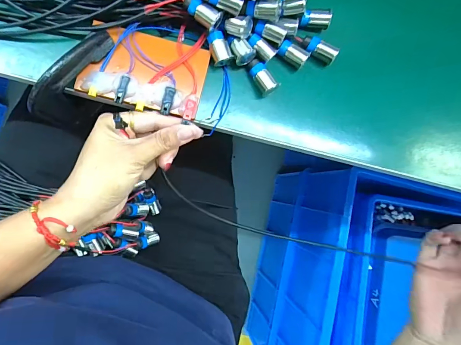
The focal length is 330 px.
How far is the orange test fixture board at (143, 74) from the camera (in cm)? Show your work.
Edge pixels: (80, 70), (200, 98)
True span ≈ 11.7 cm
Span in pixels = √((200 - 80)² + (98 - 70)²) = 123 px
Distance = focal length · true span / span in pixels = 330 · 11.7 / 123 = 31.4 cm
